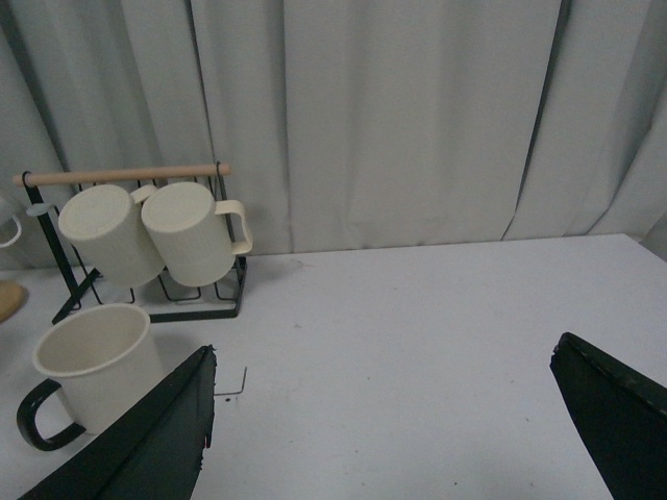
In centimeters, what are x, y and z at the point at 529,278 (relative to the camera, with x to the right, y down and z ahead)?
(28.3, 3.4, 59.6)

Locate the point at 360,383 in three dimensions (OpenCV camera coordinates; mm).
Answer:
(27, 134, 431)

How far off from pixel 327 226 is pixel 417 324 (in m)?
0.210

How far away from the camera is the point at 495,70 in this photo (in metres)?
0.503

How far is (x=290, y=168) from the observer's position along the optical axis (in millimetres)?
561

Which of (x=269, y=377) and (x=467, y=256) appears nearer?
(x=269, y=377)

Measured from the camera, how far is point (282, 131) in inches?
21.11

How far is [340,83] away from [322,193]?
5.98 inches

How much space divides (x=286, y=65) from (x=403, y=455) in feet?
1.416

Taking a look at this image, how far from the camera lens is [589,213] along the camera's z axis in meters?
0.661

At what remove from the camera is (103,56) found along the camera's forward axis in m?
0.460

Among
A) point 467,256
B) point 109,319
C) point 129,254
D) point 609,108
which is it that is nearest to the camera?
point 109,319

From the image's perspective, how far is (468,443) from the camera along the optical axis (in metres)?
0.369

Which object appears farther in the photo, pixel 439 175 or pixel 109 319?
pixel 439 175

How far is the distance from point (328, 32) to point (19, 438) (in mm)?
514

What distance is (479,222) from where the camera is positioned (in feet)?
2.134

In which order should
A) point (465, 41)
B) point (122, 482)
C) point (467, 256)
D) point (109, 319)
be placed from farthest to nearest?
point (467, 256)
point (465, 41)
point (109, 319)
point (122, 482)

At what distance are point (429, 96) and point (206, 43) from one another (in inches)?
10.74

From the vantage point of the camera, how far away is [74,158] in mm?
538

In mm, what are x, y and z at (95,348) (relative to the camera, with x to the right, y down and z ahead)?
(-239, 94, 412)

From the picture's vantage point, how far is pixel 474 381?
0.432m

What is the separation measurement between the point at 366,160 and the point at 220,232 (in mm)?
226

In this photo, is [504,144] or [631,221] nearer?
[504,144]
